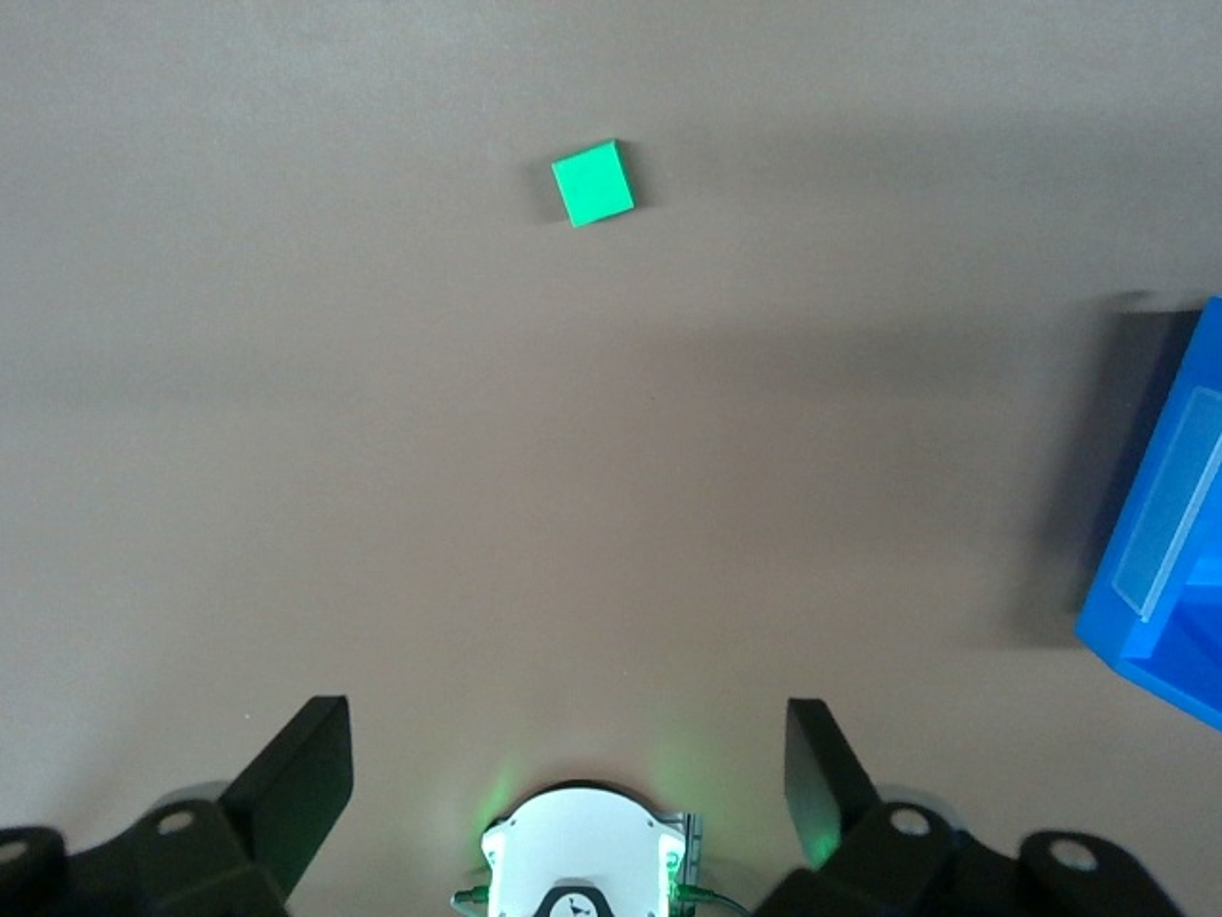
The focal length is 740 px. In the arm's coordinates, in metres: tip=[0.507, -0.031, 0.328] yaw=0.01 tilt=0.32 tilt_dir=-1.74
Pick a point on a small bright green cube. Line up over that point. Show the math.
Small bright green cube: at (592, 180)
Where the gripper would land: (627, 359)
Error right in the image ≈ -0.015 m
Error up in the image ≈ 0.108 m
Image right, in the arm's axes = (cos(yaw), sin(yaw)) = (cos(0.01), sin(0.01)) = (1.000, 0.010)
Image up, in the arm's axes = (-sin(yaw), cos(yaw)) = (-0.010, 1.000)
Move = error right · image right + error up · image up = -0.015 · (1.000, 0.010) + 0.108 · (-0.010, 1.000) = (-0.016, 0.108) m
New position = tip + move = (0.507, -0.031) + (-0.016, 0.108) = (0.491, 0.077) m
Distance to move = √((-0.016)² + 0.108²) = 0.109 m
Lined up before the move (within 0.02 m)? 0.109 ≥ 0.02, so no
